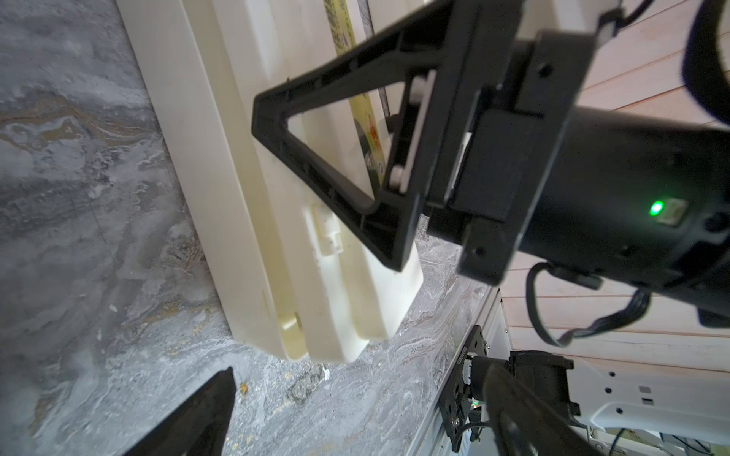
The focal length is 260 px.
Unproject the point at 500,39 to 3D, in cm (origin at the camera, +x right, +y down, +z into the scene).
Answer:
(3.7, -4.7, 6.7)

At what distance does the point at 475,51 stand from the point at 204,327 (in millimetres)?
180

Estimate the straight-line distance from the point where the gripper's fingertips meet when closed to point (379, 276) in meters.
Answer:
0.045

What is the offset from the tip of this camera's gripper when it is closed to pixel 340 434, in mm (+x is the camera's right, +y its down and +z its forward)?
(-16, 110, 122)

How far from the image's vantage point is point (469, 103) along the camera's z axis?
2.79 inches

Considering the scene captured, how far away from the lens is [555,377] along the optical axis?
33.7 cm

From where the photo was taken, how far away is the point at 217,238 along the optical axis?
145 mm

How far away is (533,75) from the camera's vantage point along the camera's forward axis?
0.237 feet

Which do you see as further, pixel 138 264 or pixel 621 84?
pixel 621 84

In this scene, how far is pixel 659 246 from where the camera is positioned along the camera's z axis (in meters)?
0.077

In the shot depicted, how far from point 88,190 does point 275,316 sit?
0.108m

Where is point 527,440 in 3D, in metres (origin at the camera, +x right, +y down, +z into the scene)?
(0.048, 0.055, 0.072)

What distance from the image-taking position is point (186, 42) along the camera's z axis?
0.120m

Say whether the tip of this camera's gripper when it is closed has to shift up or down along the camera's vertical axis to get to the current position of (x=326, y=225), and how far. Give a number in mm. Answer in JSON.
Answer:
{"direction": "up", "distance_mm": 54}

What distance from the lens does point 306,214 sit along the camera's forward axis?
0.373 feet

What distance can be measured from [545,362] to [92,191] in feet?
1.582

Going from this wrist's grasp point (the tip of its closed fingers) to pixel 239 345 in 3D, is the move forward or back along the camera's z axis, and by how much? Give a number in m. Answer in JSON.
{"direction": "forward", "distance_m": 0.071}

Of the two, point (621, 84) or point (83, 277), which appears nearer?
point (83, 277)

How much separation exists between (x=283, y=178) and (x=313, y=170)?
0.020m

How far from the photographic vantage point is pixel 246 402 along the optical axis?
0.165m

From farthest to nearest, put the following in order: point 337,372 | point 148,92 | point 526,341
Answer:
point 526,341
point 337,372
point 148,92

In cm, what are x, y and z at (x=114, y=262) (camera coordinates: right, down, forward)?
(-12.2, 1.4, 12.8)

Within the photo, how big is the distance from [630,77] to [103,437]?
769 millimetres

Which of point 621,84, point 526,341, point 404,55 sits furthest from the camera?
point 526,341

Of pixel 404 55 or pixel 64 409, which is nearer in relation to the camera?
pixel 404 55

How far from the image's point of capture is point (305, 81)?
92mm

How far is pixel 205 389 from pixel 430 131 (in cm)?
10.2
